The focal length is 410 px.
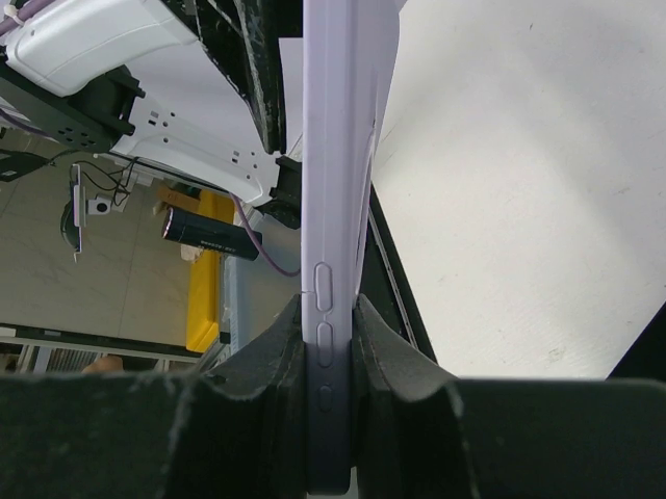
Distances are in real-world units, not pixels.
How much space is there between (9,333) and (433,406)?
9.202ft

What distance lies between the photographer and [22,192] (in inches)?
98.86

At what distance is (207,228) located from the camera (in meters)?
0.834

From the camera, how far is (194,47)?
2.270 ft

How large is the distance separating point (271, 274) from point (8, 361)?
2.195m

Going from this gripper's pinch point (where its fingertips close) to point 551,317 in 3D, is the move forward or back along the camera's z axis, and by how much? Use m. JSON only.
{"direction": "forward", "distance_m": 0.183}

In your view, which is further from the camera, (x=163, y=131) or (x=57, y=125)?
(x=163, y=131)

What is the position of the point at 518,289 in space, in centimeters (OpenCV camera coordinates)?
(16.6, 3.3, 36.3)

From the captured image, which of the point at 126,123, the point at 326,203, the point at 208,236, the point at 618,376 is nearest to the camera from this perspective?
the point at 326,203

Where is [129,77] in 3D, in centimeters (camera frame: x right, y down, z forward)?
(-20.7, -17.7, 40.5)

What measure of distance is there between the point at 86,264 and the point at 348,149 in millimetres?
2889

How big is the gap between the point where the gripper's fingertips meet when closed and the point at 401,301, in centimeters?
35.6

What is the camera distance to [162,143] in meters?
0.458

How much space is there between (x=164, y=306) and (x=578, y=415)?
2.904 meters

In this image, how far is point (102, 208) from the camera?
36.82 inches

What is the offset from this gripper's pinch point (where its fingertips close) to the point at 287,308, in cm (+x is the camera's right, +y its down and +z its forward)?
(-1.2, -0.1, -2.9)

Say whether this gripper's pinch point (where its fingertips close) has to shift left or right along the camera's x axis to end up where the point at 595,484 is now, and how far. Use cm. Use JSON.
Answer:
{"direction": "right", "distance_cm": 2.0}

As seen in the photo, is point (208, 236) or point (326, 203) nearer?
point (326, 203)

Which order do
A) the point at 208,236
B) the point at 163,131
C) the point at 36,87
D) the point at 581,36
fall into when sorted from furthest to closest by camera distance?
the point at 208,236, the point at 163,131, the point at 581,36, the point at 36,87

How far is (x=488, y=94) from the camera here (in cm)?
45.3

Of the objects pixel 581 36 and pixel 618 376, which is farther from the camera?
pixel 581 36

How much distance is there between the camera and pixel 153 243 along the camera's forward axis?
9.276 feet

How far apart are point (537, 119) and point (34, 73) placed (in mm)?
447

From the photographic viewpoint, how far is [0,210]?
2.400 metres

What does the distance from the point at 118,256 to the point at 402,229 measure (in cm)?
261.5

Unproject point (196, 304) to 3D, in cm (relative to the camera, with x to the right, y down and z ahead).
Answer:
(-90.4, 33.7, 264.1)

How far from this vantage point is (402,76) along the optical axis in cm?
60.8
